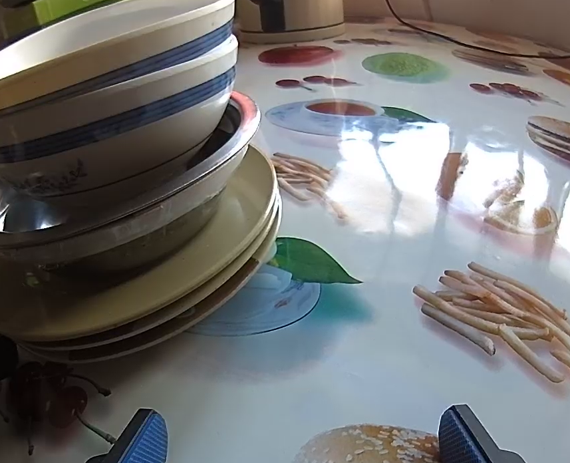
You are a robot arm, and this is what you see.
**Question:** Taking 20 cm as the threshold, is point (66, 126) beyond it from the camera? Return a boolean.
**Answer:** false

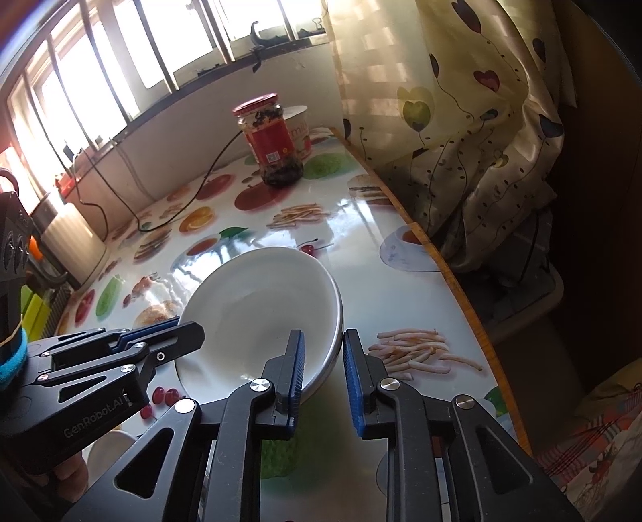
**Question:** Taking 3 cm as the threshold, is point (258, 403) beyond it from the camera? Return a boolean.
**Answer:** true

